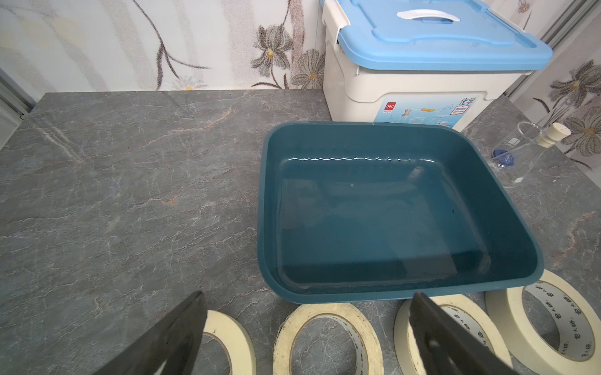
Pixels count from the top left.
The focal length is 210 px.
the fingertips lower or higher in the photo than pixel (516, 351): higher
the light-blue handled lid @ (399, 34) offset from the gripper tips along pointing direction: 28.5 cm
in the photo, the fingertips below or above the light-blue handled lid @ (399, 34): below
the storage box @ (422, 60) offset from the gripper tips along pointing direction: 24.9 cm
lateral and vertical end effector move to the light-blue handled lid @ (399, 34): 13.0 cm right / 13.2 cm up
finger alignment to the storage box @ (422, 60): 15.2 cm right / 10.1 cm up
